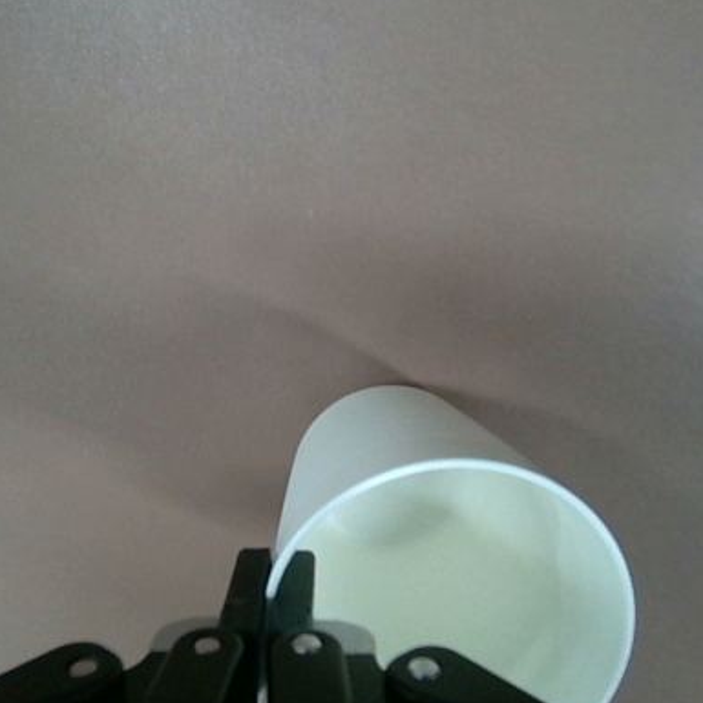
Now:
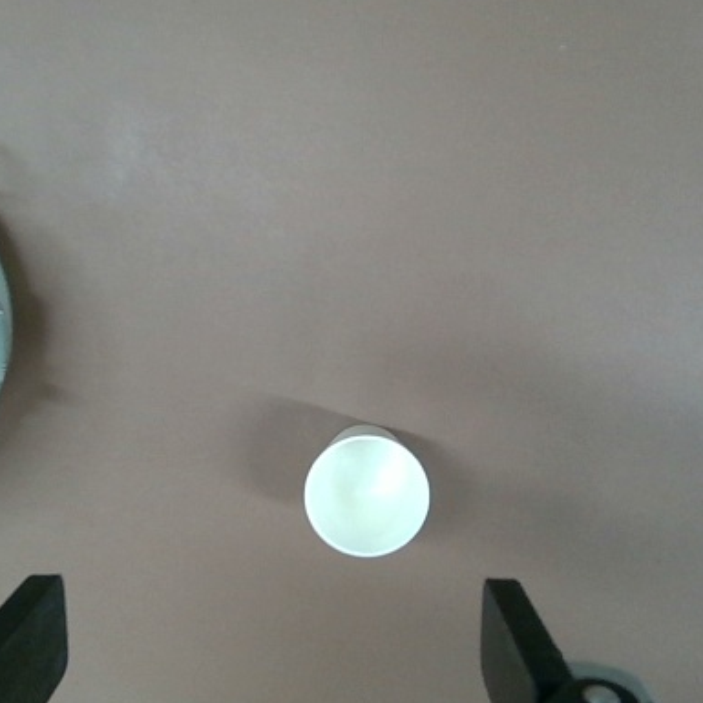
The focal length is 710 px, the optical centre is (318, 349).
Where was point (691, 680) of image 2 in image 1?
out of view
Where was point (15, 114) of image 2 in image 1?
out of view
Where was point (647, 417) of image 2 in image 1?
out of view
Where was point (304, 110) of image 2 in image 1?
out of view
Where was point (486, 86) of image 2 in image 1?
out of view
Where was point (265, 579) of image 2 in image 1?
hidden
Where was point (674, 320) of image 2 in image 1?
out of view
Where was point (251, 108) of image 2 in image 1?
out of view
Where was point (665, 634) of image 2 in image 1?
out of view
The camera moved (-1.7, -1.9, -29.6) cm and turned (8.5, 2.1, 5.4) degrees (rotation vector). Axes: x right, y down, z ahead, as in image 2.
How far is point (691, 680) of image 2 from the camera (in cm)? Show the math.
In image 1: out of view, so can't triangulate
Depth by eye ≈ 52.4 cm
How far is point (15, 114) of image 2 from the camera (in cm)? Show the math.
In image 1: out of view, so can't triangulate
Depth by eye ≈ 50.5 cm
